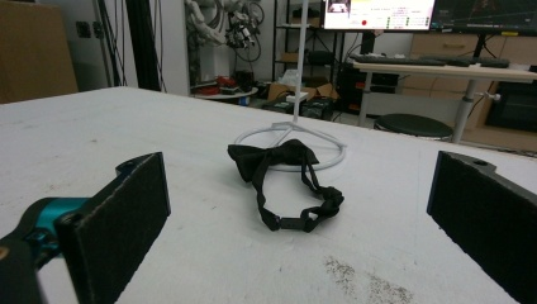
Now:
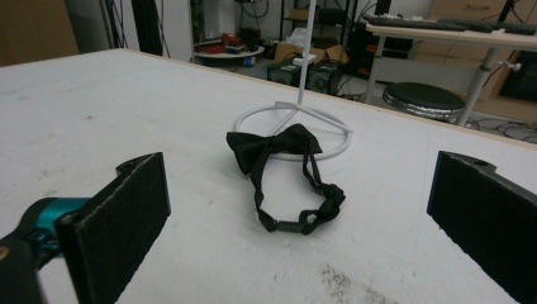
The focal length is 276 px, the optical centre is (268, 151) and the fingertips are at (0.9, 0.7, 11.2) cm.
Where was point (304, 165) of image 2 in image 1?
[303, 173]
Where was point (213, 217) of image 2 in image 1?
[217, 220]
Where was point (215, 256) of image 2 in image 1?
[221, 253]
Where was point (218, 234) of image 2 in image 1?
[222, 234]
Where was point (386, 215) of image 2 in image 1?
[385, 214]
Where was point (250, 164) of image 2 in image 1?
[250, 172]
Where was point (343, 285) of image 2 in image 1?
[348, 274]
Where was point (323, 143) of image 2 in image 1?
[319, 156]
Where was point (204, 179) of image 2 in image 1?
[207, 188]
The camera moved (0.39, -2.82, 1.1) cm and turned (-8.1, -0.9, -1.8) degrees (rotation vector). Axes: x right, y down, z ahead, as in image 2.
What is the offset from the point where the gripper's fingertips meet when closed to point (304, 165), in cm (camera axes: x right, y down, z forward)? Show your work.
Same point in image 1: (303, 173)
Lens distortion: small
Without the rotation = (303, 173) rotated by (8.1, 0.9, 1.8) degrees = (307, 135)
Shift in y = 135 - 165 = -30 px
Pixels from centre = 135 - 151 = -16 px
Depth = (focal length * move down - pixels from centre * move ahead) / shift = (276 * (-2.82) - (-16) * 1.1) / (-30) = (-778.32 - (-17.6)) / (-30) = -760.72 / (-30) = 25.4 cm
Right of the camera = (x - centre x) * depth / focal length = (304 - 268) * 25.4 / 276 = 3.3 cm
Down from the camera = (y - centre y) * depth / focal length = (165 - 151) * 25.4 / 276 = 1.3 cm
From the fingertips = (right, down, depth) - fingertips = (3.3, 1.3, 25.4) - (0.9, 0.7, 11.2) = (2.4, 0.6, 14.2) cm
Would the fingertips close on that exact spot? no
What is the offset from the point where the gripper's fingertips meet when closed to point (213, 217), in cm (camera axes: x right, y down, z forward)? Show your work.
Same point in image 1: (217, 220)
Lens distortion: small
Without the rotation = (217, 220) rotated by (8.1, 0.9, 1.8) degrees = (221, 178)
Shift in y = 178 - 217 = -39 px
Pixels from centre = 178 - 151 = 27 px
Depth = (focal length * move down - pixels from centre * move ahead) / shift = (276 * (-2.82) - 27 * 1.1) / (-39) = (-778.32 - 29.7) / (-39) = -808.02 / (-39) = 20.7 cm
Right of the camera = (x - centre x) * depth / focal length = (213 - 268) * 20.7 / 276 = -4.1 cm
Down from the camera = (y - centre y) * depth / focal length = (217 - 151) * 20.7 / 276 = 5.0 cm
From the fingertips = (right, down, depth) - fingertips = (-4.1, 5.0, 20.7) - (0.9, 0.7, 11.2) = (-5.0, 4.3, 9.5) cm
Would the fingertips close on that exact spot? no
